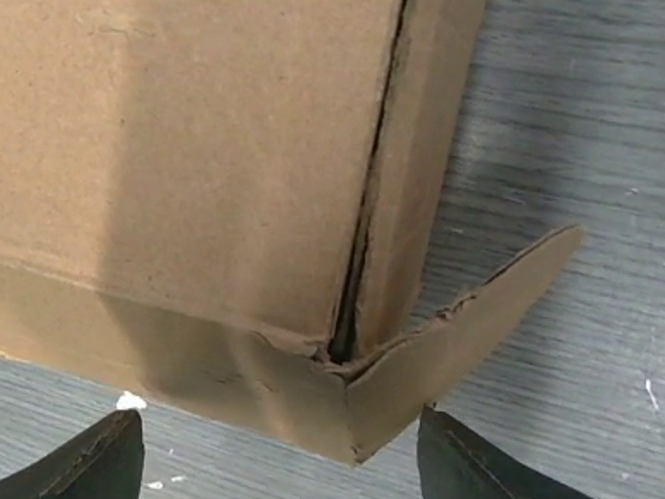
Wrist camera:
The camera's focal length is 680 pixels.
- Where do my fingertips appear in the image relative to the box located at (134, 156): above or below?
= below
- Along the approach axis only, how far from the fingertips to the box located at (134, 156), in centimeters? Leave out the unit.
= 0.9
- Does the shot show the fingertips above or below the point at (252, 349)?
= below
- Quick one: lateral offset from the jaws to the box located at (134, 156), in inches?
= left by 0.9
